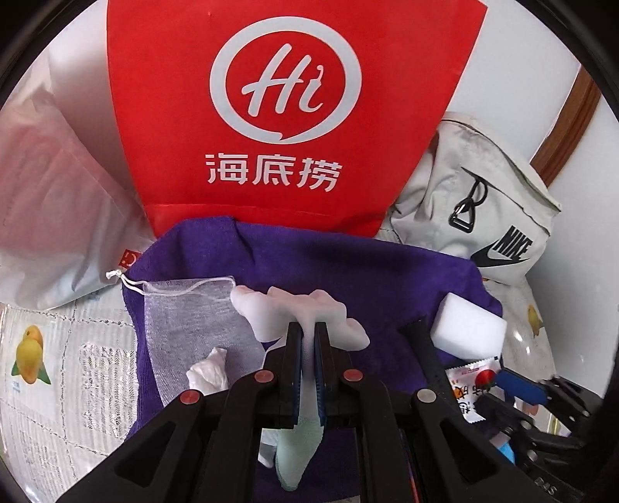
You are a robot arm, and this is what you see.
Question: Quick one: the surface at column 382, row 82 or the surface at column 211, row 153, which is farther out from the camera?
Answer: the surface at column 211, row 153

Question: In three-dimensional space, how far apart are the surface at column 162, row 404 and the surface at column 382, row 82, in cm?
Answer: ~23.6 centimeters

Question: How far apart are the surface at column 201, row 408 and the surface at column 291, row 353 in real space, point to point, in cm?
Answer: ~4.3 centimeters

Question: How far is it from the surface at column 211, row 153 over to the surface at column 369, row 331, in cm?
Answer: ~19.1 centimeters

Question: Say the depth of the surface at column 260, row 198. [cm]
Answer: ~17.7 centimeters

